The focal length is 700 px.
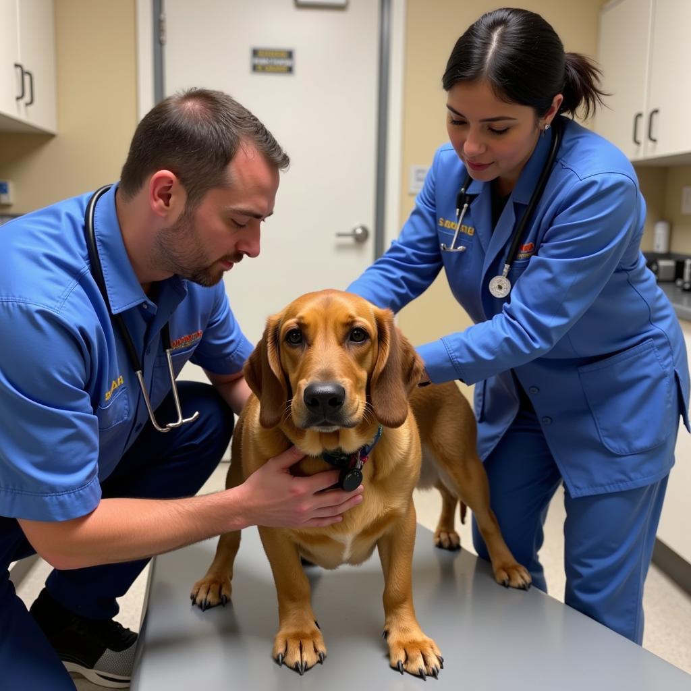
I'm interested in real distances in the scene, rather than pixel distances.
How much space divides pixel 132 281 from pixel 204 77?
273 cm

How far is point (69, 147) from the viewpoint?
3.77 metres

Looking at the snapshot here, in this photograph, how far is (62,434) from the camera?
1204 millimetres

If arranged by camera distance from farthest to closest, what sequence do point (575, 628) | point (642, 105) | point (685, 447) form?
point (642, 105), point (685, 447), point (575, 628)

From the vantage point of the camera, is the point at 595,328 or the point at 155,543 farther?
the point at 595,328

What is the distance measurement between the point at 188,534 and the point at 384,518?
395 mm

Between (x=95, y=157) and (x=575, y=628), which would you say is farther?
(x=95, y=157)

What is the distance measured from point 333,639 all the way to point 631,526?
2.55 ft

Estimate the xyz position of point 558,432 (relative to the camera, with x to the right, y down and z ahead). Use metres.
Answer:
(0.54, 0.22, 1.77)

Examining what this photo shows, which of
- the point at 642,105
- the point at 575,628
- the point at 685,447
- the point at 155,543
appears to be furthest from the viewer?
the point at 642,105

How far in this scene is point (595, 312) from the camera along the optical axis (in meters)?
1.64

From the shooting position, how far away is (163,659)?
4.57 ft

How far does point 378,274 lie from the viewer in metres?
1.92

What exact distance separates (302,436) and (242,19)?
3056 mm

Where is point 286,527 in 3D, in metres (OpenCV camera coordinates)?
(-0.12, 0.36, 1.38)

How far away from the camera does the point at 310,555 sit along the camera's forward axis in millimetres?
1514

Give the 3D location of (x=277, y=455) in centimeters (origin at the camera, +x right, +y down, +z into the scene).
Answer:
(-14, 23, 143)

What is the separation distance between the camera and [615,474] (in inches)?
66.1

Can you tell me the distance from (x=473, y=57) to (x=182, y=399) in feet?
3.81

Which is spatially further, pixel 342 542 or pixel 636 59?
pixel 636 59

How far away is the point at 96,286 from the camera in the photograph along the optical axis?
53.2 inches

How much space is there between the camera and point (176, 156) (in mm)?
1369

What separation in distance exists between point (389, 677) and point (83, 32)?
3.57m
